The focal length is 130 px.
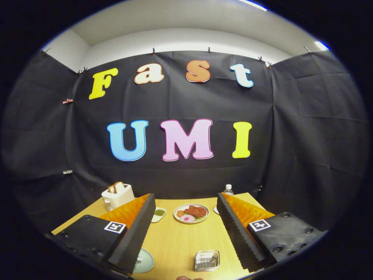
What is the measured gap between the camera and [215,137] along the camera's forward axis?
0.90 m

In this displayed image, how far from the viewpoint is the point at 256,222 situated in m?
0.06

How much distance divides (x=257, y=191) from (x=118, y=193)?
111.4 cm

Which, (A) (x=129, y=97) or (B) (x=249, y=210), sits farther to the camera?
(A) (x=129, y=97)

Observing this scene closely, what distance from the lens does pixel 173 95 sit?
2.898 feet

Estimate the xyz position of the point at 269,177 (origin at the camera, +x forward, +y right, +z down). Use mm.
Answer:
(906, 738, 367)

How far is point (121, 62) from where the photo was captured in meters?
0.85

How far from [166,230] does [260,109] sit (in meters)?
1.16

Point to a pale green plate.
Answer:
(146,262)

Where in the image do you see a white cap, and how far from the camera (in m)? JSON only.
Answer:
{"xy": [229, 186], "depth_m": 0.604}

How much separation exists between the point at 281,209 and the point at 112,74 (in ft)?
6.55

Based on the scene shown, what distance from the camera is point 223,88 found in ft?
2.93

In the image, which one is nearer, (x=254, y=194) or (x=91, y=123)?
(x=91, y=123)

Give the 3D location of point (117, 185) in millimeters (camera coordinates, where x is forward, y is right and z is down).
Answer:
(661, -433, 321)

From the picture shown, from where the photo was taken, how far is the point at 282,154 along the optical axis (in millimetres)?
821

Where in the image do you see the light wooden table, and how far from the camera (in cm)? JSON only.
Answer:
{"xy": [179, 237], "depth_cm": 41.3}

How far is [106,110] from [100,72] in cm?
50.9

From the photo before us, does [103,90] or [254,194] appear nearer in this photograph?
[103,90]

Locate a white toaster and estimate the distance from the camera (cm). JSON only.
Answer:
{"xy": [117, 196], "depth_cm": 58.9}

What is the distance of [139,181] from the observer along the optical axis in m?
0.89

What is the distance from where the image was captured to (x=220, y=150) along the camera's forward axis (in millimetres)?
902
